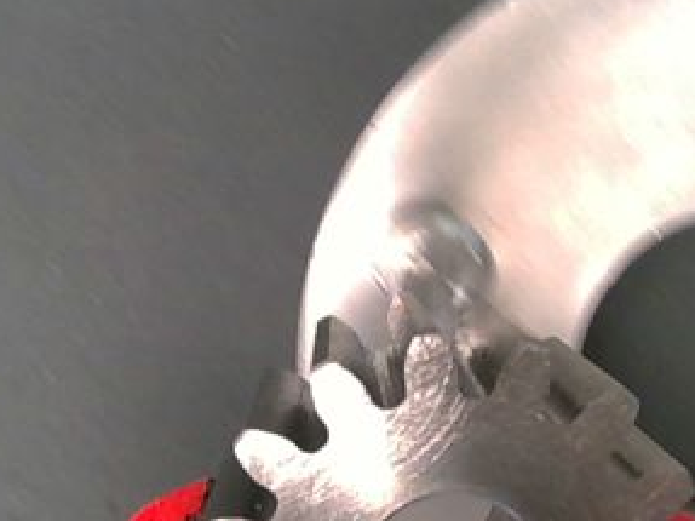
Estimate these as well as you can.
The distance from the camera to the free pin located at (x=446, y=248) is 0.139 m.
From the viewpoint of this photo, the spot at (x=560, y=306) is 0.143 m away.
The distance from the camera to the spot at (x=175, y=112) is 0.144 m.
